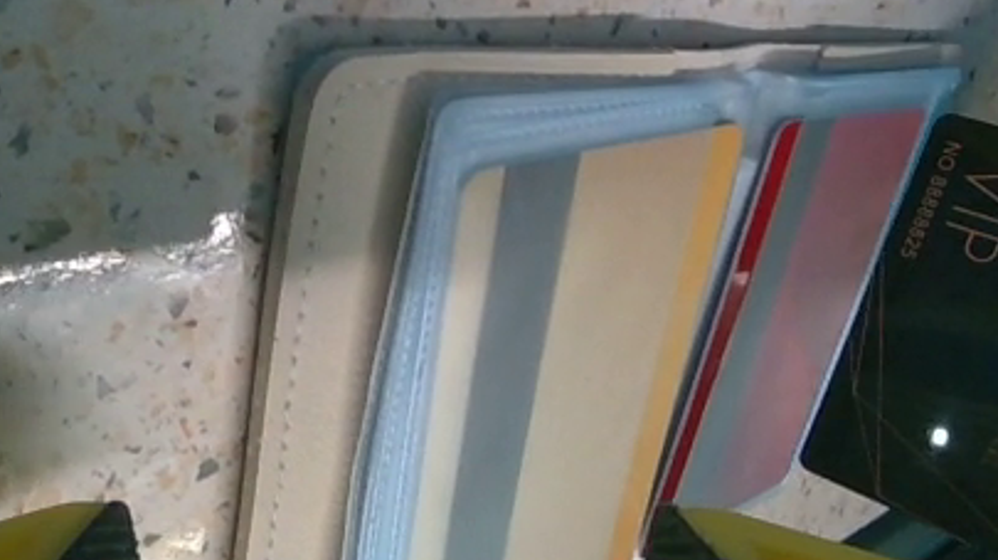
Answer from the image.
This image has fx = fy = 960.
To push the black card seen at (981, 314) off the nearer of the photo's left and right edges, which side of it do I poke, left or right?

Left.

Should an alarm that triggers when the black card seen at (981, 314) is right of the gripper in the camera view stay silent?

No.

